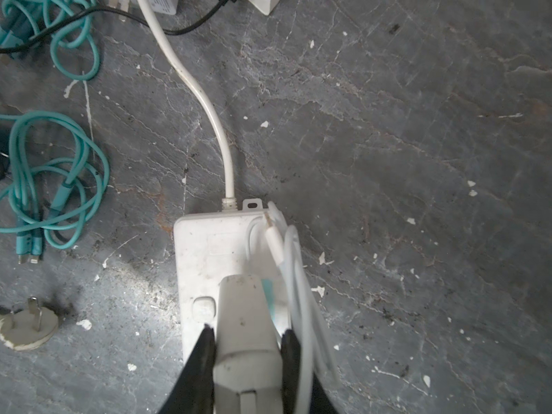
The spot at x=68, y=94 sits 0.171 m from the camera.
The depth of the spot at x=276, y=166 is 0.186 m.
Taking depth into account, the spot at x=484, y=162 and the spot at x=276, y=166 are 0.163 m apart.
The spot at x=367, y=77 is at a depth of 0.190 m.
